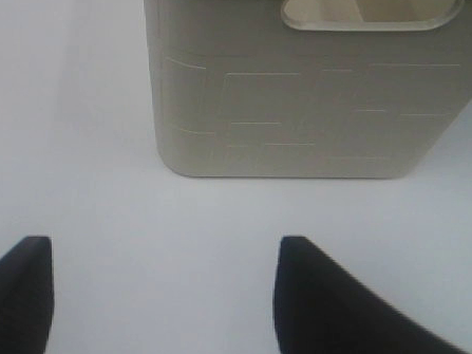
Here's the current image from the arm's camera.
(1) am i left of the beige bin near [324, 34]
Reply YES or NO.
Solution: YES
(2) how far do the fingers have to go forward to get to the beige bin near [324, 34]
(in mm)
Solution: 151 millimeters
